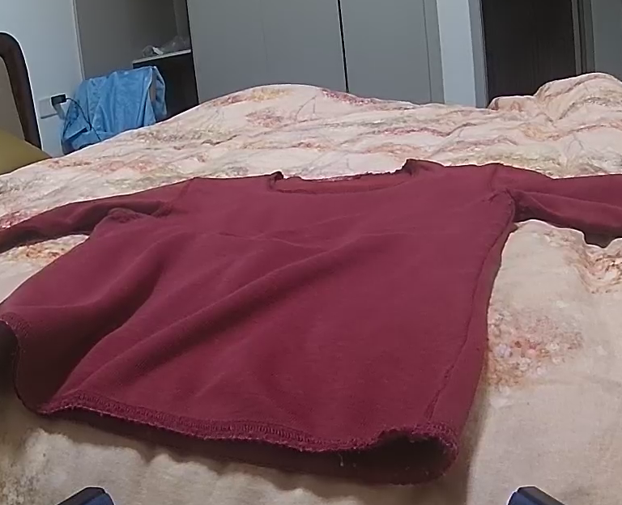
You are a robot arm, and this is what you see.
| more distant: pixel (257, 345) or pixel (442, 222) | pixel (442, 222) |
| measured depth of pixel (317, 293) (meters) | 0.365 |
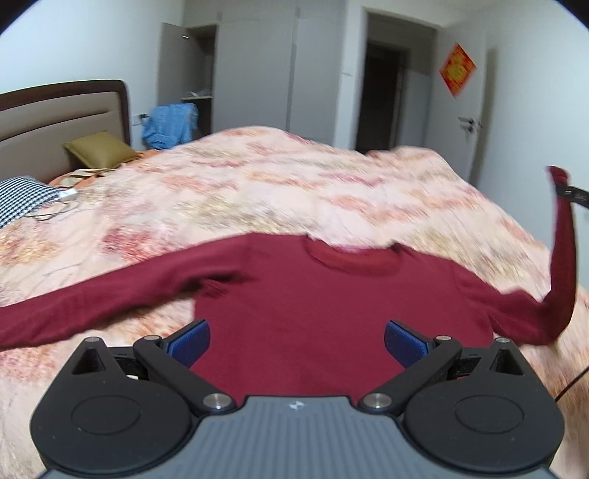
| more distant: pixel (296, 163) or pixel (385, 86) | pixel (385, 86) |
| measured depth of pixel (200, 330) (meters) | 0.122 |
